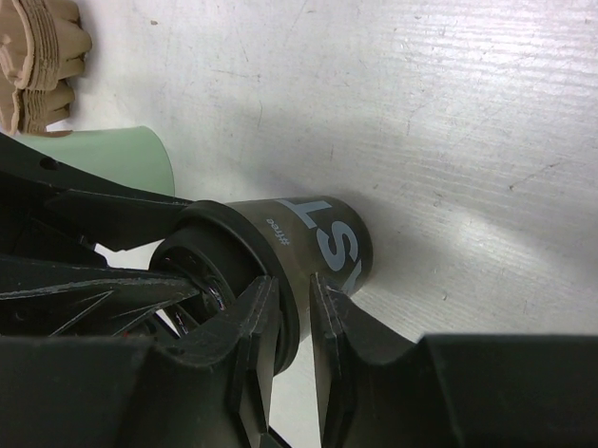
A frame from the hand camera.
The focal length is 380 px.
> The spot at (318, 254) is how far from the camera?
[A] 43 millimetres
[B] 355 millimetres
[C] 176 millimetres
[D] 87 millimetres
C
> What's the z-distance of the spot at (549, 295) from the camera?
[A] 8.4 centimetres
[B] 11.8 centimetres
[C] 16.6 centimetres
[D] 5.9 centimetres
C
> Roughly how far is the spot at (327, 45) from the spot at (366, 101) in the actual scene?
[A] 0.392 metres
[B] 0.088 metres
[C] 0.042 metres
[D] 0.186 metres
C
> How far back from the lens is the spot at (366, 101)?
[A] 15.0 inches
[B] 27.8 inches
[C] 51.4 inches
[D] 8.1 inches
D
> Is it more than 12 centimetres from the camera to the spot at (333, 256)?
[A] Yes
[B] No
A
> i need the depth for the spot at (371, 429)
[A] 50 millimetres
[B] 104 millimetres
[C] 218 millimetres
A
